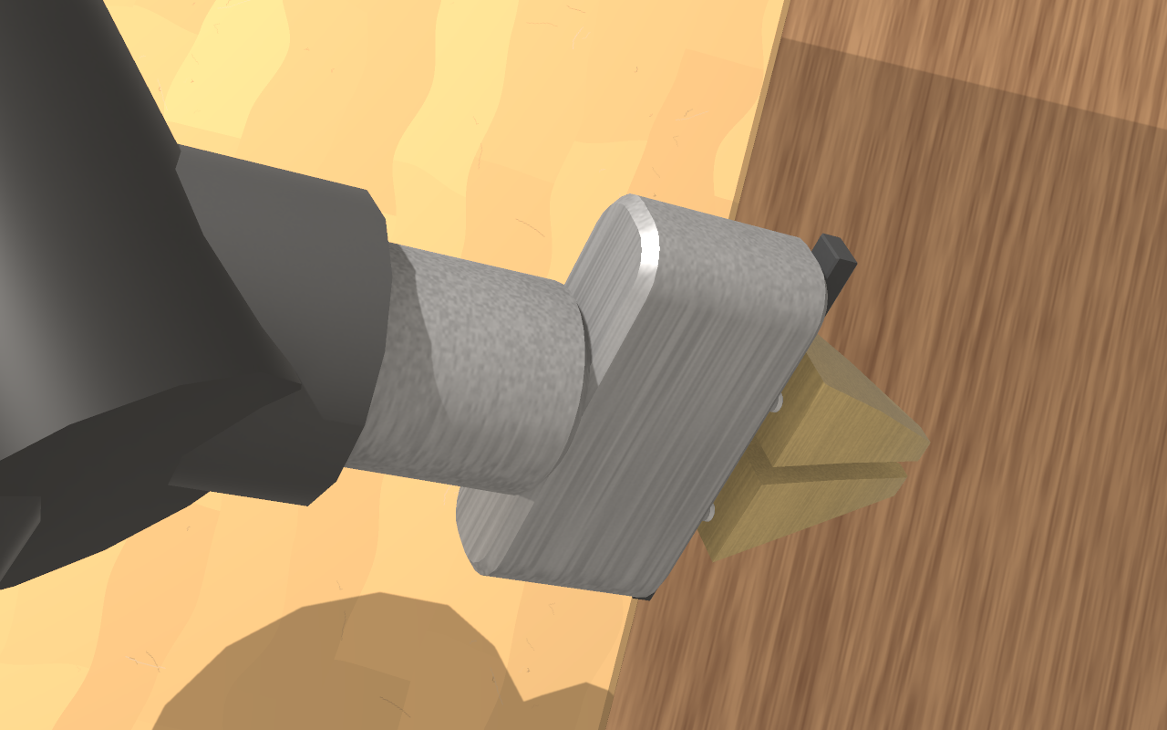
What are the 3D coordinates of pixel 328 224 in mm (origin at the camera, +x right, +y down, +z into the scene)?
(-50, -27, 352)

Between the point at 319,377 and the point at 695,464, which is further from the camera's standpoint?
the point at 695,464

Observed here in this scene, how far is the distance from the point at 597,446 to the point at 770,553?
1.038 metres

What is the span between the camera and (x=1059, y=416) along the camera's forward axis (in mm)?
1441

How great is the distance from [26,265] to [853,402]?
0.193 metres

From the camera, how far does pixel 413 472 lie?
38.0cm

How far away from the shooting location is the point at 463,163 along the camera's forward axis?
0.562 metres

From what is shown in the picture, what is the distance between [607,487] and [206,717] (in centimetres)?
18.0

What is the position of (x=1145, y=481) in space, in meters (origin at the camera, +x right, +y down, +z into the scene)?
(0.446, 0.092, 1.428)

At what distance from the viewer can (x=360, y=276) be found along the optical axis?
0.349m

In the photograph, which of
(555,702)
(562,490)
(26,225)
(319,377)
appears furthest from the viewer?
(555,702)

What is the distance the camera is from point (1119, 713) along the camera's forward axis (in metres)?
1.386

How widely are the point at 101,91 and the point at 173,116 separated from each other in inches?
9.48

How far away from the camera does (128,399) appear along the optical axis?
0.987 feet

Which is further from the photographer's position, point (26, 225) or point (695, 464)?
point (695, 464)

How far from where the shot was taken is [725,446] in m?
0.408

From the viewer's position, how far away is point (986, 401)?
144.4 centimetres

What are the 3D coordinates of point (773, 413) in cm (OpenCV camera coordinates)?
(4.4, 1.1, 41.8)

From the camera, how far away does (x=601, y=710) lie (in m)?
0.523

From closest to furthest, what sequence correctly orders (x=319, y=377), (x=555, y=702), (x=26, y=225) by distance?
(x=26, y=225) → (x=319, y=377) → (x=555, y=702)

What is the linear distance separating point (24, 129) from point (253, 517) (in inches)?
9.40

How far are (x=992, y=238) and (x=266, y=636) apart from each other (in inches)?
41.56

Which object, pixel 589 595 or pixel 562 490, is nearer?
pixel 562 490
